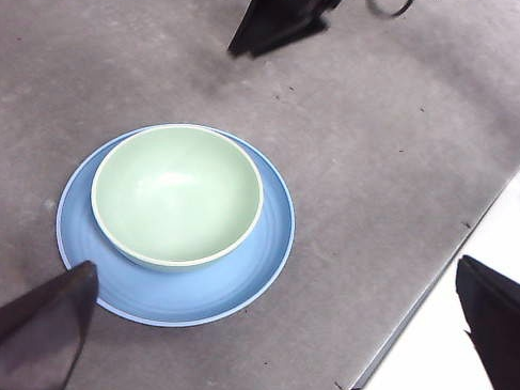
The plate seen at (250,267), relative to the gripper: left side or right side? Use a full sentence. The lateral correction needed for the plate is to the left.
How far does the TCP still need to travel forward to reach the level of the plate? Use a full sentence. Only counting the approach direction, the plate is forward of the fingertip plane by 25.2 cm.
